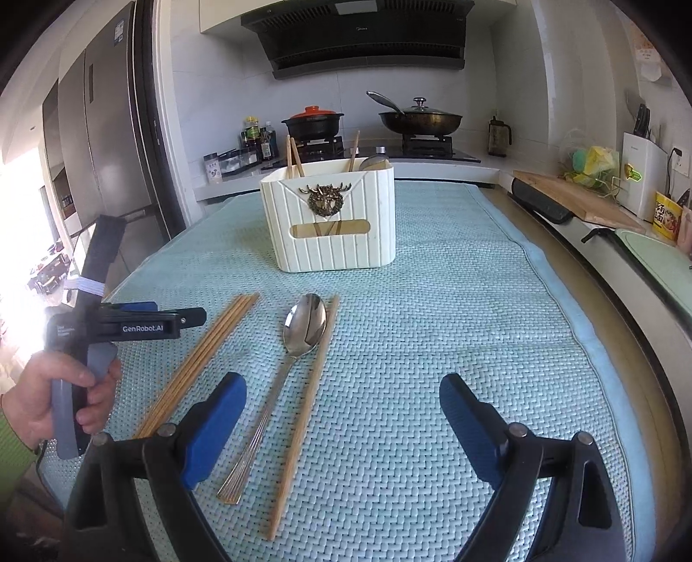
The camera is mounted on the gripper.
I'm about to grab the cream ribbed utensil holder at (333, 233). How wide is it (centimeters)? 15.2
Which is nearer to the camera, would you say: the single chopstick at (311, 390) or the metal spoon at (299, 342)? single chopstick
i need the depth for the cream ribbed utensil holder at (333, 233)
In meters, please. 0.309
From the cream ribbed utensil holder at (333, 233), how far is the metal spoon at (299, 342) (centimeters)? 14.3
